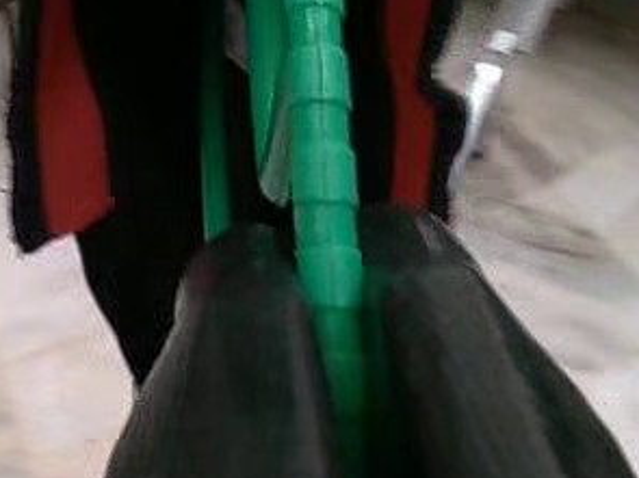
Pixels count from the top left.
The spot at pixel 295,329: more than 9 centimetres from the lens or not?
no

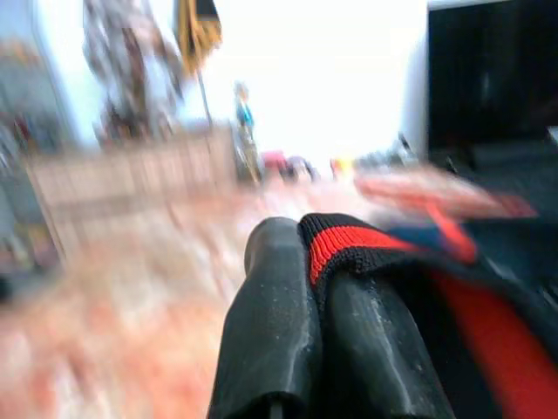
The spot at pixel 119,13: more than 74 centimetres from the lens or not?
yes

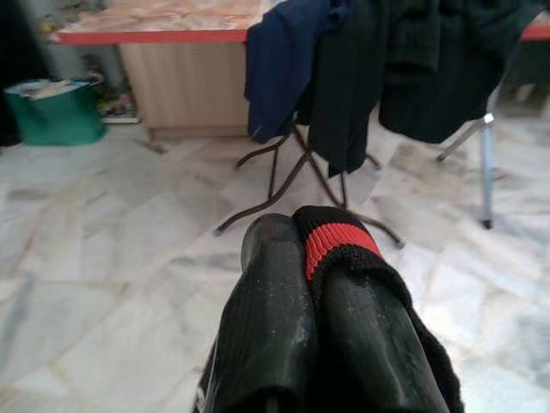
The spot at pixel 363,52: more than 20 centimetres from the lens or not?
yes

